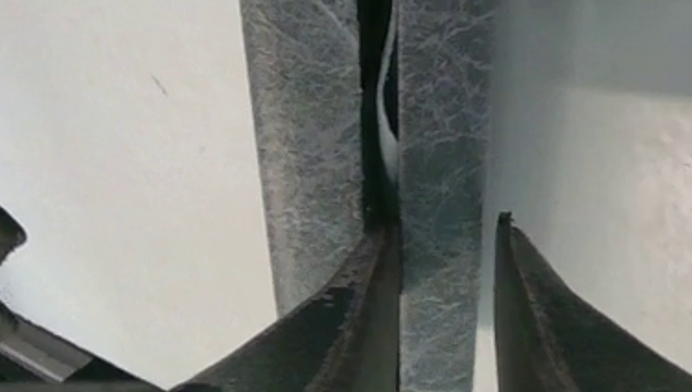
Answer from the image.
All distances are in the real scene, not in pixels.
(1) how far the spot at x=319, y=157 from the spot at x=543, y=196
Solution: around 7.5 cm
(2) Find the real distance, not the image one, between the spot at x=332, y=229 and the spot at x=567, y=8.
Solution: around 6.8 cm
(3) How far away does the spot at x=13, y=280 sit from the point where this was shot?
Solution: around 48.3 cm
